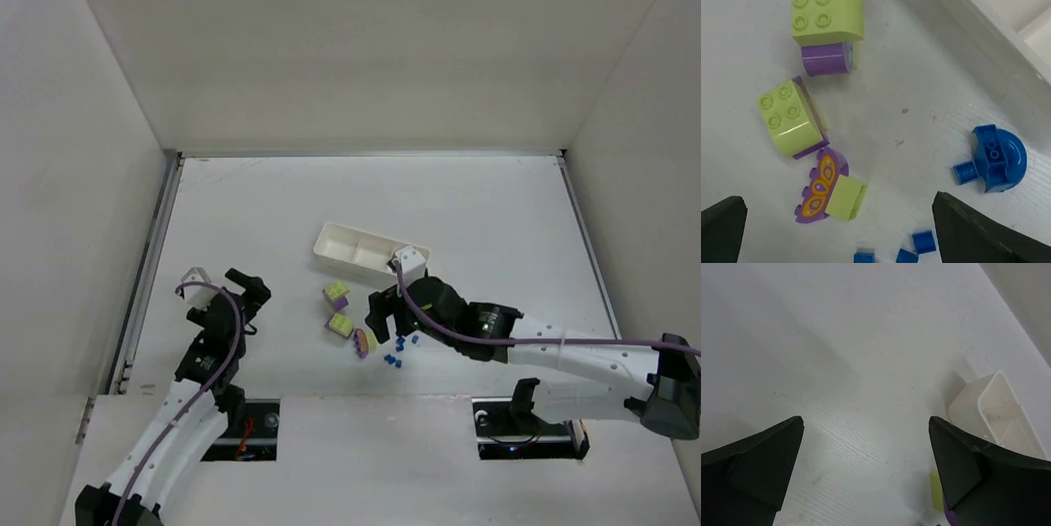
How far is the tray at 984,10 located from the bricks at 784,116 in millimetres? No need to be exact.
Straight line: 153mm.

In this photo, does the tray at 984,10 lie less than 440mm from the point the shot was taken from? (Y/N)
Y

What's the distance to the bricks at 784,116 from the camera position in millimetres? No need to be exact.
Estimated at 255mm.

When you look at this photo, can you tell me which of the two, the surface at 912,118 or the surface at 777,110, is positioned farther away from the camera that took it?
That's the surface at 912,118.

